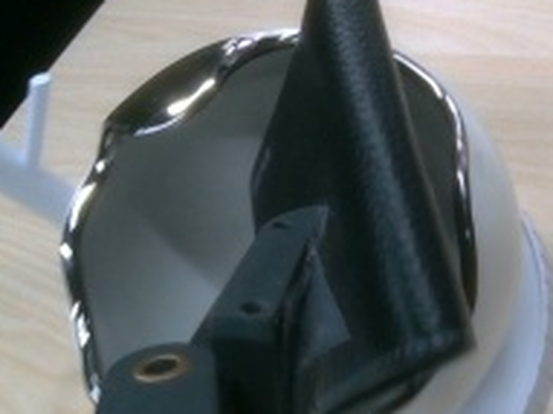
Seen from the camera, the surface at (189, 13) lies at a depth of 50.6 centimeters.
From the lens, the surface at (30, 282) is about 42.0 centimeters away.
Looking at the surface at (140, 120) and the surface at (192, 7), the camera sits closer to the surface at (140, 120).
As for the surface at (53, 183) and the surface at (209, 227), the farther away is the surface at (53, 183).
